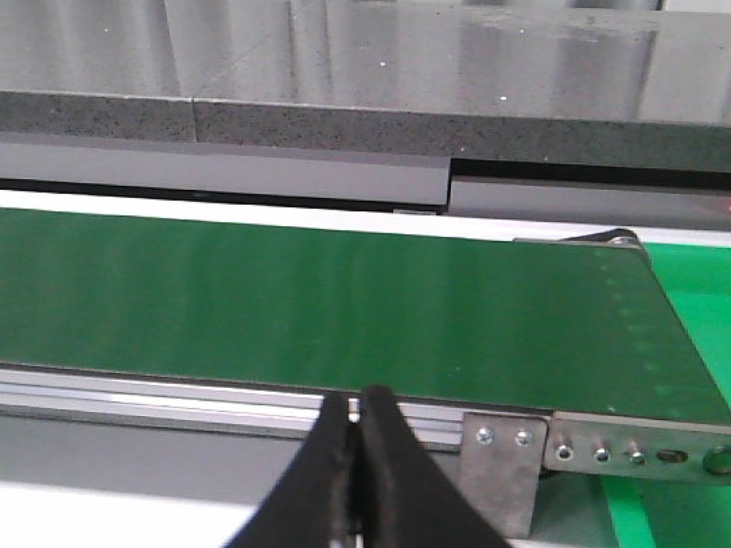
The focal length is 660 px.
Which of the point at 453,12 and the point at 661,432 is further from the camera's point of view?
the point at 453,12

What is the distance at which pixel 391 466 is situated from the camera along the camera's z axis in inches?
3.42

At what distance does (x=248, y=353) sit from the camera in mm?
300

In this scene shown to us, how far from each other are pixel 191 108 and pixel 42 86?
5.18 inches

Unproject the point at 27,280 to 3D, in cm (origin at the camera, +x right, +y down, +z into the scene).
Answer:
(-17.7, 0.3, 34.7)

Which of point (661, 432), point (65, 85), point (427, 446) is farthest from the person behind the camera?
point (65, 85)

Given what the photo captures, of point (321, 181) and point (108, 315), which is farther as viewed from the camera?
point (321, 181)

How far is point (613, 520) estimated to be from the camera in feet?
0.926

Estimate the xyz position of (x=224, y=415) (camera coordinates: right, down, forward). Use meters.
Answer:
(-0.061, 0.061, 0.288)

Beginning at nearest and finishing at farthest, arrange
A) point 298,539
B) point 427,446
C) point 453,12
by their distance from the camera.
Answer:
point 298,539
point 427,446
point 453,12

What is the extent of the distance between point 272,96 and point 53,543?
385mm

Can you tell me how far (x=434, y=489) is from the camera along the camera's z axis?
0.267 feet

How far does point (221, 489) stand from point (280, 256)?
0.421ft

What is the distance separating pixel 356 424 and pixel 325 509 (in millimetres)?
23

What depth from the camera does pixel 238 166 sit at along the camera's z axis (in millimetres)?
585

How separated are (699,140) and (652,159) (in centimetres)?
3.6

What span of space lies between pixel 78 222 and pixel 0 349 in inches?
5.05

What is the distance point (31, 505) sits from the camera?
312 mm

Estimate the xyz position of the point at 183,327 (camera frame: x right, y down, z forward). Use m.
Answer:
(-0.087, 0.026, 0.316)

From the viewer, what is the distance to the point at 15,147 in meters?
0.591

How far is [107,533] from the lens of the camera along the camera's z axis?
0.983 ft

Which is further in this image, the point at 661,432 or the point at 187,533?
the point at 187,533

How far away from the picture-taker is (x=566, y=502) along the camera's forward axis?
0.322m
